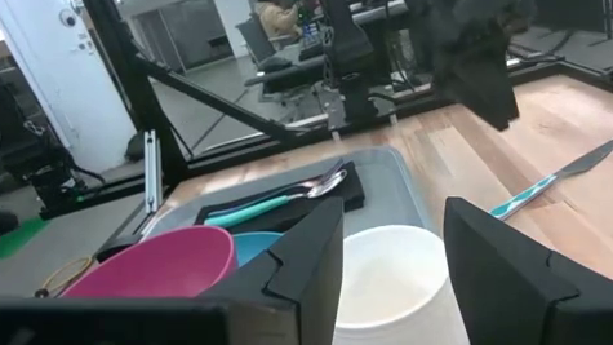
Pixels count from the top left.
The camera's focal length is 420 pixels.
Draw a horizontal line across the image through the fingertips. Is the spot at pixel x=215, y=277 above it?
No.
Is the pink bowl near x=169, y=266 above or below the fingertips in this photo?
In the photo, the pink bowl near x=169, y=266 is below the fingertips.
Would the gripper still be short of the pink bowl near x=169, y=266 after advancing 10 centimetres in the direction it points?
yes
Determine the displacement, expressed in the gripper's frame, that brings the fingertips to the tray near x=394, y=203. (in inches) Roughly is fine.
In the end effector's own frame, reaching the tray near x=394, y=203 takes a move of 2 inches right, 7 inches down and 13 inches forward.
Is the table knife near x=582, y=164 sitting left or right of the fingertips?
Looks like right.
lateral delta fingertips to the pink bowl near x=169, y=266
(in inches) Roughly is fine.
7 inches left, more or less.
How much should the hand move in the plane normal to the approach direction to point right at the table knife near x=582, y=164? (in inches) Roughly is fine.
It's 10 inches right and 5 inches down in the gripper's frame.
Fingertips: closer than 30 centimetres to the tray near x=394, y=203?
no
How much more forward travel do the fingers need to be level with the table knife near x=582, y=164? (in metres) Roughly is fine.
That'd be 0.32 metres.
